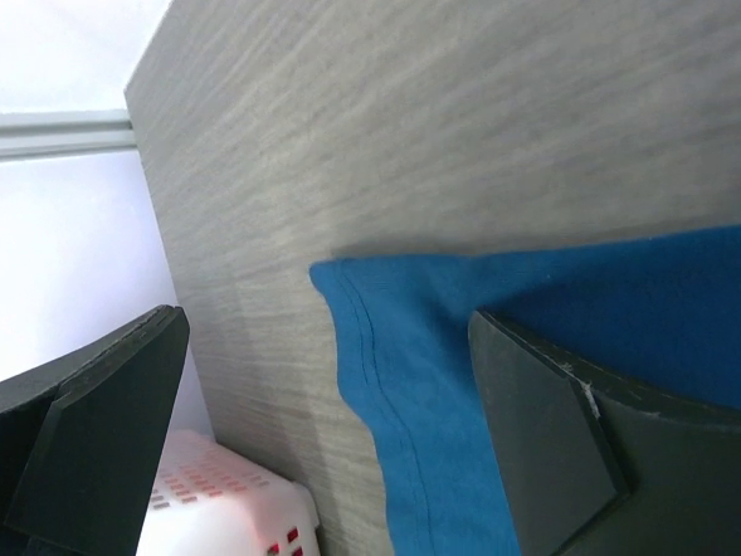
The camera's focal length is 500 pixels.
**Side of the blue fabric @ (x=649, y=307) with respect to the end effector: left or right? Reply in plain English.**
The blue fabric lies to the gripper's right.

